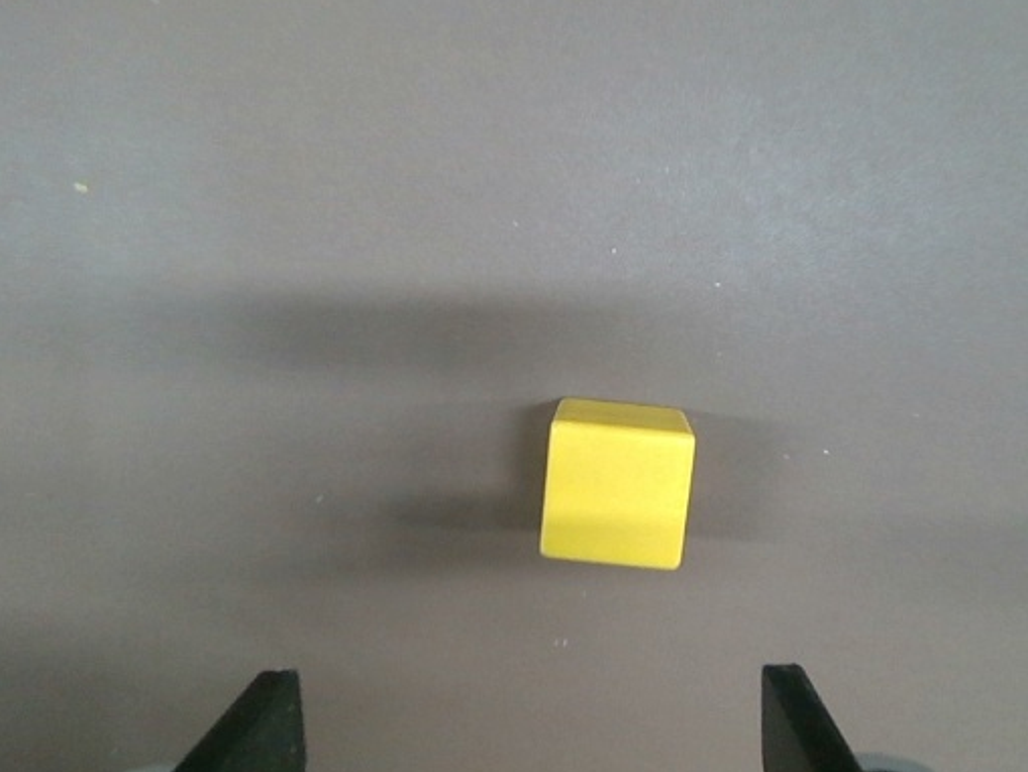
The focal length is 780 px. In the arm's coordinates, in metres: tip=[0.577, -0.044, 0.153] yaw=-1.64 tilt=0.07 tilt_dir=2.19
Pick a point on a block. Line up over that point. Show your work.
Block: pixel (621, 481)
Where the gripper would land: (567, 518)
Offset right in the picture: about 0.018 m
Offset up in the picture: about 0.013 m
Picture right, in the arm's axes = (cos(yaw), sin(yaw)) = (cos(-1.64), sin(-1.64)) = (-0.069, -0.998)
Picture up, in the arm's axes = (-sin(yaw), cos(yaw)) = (0.998, -0.069)
Move = offset right * picture right + offset up * picture up = 0.018 * (-0.069, -0.998) + 0.013 * (0.998, -0.069) = (0.012, -0.019) m
Target = tip + move = (0.577, -0.044) + (0.012, -0.019) = (0.589, -0.063) m
Distance to move = sqrt(0.012^2 + (-0.019)^2) = 0.022 m
Already lined up (within 0.02 m)? 0.022 >= 0.02, so no
